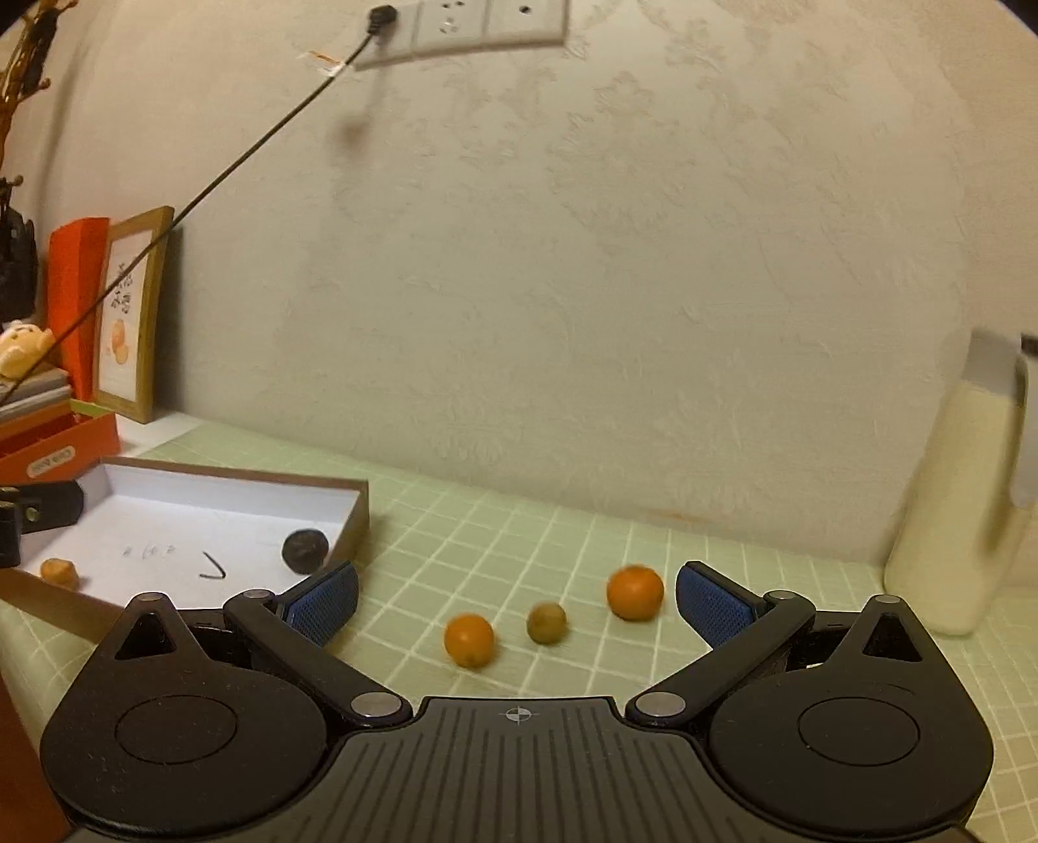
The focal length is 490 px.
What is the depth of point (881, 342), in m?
0.370
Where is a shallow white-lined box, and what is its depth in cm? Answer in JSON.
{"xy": [194, 498], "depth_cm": 40.4}
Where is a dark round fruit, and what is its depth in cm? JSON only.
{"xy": [303, 551], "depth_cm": 33.7}
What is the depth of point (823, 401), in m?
0.408
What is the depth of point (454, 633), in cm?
28.0
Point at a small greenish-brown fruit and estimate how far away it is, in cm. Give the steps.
Position in the image: (545, 622)
Edge pixels: (526, 625), (568, 622)
Size in pixels = √((568 − 526)² + (625 − 622)²) = 42 px
True size ≈ 2.8 cm
Depth = focal length × true size ÷ size in pixels = 490 × 2.8 ÷ 42 = 32.7 cm
